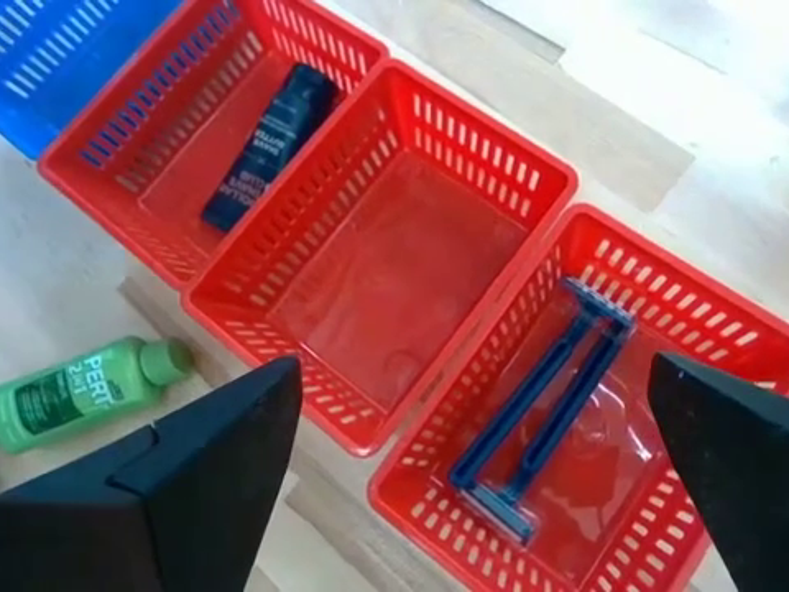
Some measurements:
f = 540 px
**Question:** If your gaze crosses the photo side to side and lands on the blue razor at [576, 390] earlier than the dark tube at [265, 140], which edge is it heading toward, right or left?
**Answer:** left

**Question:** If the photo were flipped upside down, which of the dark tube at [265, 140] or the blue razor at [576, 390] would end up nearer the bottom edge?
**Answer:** the dark tube

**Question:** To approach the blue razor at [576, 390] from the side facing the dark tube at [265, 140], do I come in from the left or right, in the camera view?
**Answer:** left

